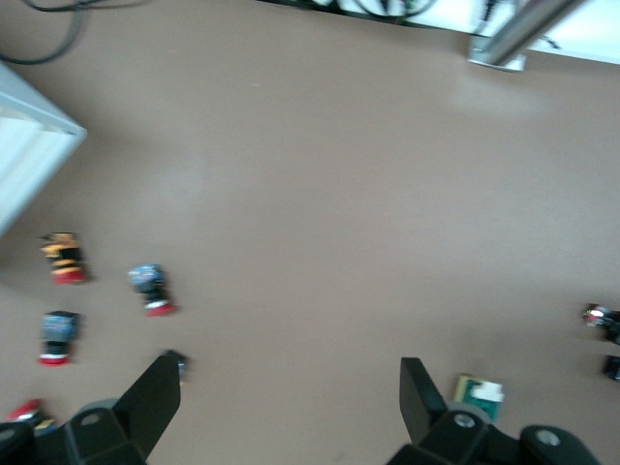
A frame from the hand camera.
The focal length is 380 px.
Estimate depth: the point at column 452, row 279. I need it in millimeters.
Around 591 mm
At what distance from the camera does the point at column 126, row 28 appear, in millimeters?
Around 570 mm
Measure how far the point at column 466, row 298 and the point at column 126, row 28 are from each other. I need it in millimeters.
Around 674 mm
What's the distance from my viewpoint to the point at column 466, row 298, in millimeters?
Around 592 mm
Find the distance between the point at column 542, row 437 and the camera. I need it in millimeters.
Around 95 mm
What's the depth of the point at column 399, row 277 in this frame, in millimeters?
Around 589 mm
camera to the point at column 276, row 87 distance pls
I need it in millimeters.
Around 576 mm
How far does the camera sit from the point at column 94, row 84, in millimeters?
Around 571 mm
